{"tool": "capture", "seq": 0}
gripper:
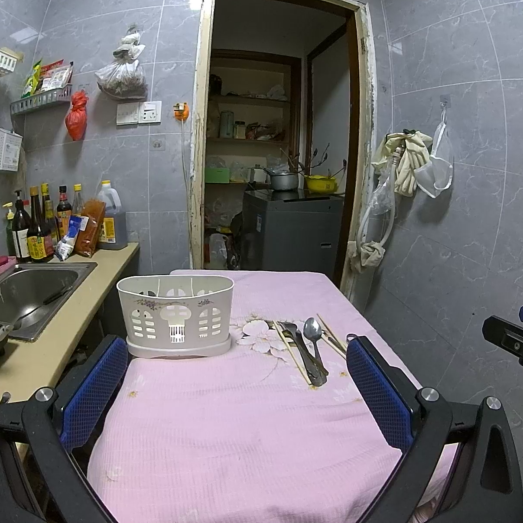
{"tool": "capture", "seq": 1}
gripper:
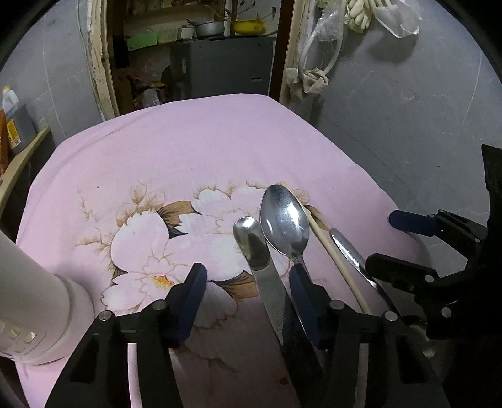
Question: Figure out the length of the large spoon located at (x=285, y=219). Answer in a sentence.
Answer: That's around 68mm.

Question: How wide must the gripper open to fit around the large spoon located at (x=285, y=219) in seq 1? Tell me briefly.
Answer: Close to 34mm.

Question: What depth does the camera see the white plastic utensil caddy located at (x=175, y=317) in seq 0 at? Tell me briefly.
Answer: Approximately 393mm.

